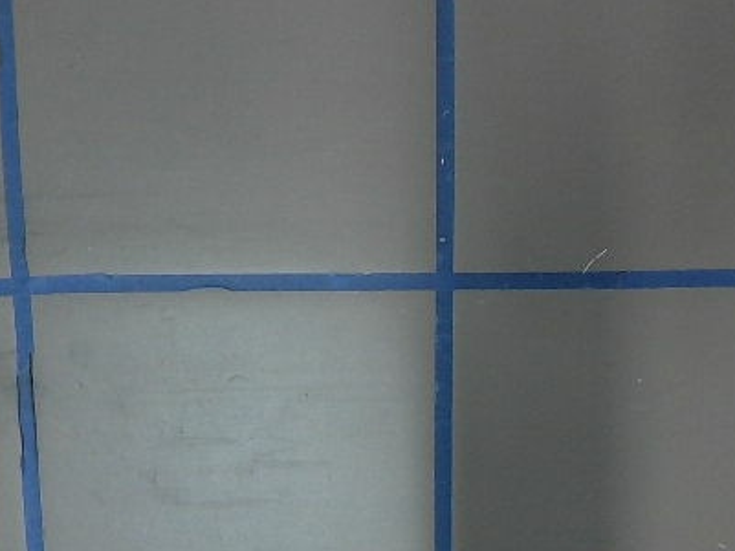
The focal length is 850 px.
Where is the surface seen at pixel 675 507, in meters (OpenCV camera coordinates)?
(0.179, 0.135, 0.480)

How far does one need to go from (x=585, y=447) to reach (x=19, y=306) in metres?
0.335

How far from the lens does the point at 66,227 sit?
48.6cm

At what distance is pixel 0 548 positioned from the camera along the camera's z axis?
49.8cm

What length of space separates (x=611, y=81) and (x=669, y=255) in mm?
102

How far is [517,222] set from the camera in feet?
1.560

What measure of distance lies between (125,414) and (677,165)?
34.3 cm

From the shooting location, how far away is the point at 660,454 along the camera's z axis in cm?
47.9

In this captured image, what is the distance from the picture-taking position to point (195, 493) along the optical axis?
0.492 meters

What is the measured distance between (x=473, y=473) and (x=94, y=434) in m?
0.222

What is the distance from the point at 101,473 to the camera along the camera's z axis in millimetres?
493

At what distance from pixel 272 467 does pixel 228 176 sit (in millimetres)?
169

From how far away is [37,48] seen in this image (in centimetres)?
48.1

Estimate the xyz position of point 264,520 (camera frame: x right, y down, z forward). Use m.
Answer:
(-0.060, 0.144, 0.491)

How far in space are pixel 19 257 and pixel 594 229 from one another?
1.068 ft

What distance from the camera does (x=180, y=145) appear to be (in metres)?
0.481

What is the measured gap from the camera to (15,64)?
0.483m

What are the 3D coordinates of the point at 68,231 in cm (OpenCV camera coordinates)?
(-16.9, -2.4, 48.6)
